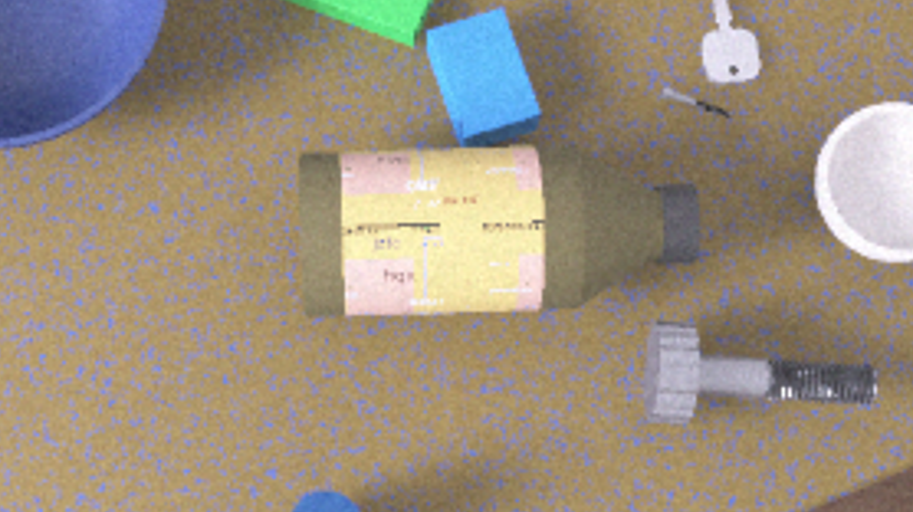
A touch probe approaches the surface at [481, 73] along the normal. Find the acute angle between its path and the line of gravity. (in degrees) 0
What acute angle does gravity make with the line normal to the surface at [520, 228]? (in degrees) 15
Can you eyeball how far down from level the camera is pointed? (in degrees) 75
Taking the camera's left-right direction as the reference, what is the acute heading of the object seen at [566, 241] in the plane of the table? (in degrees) 2
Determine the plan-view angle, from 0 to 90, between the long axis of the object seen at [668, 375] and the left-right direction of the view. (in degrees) 3
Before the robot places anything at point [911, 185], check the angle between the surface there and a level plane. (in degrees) 1
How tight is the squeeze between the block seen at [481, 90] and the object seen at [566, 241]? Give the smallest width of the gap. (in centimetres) 1.1
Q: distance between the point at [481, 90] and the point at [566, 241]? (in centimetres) 8.5
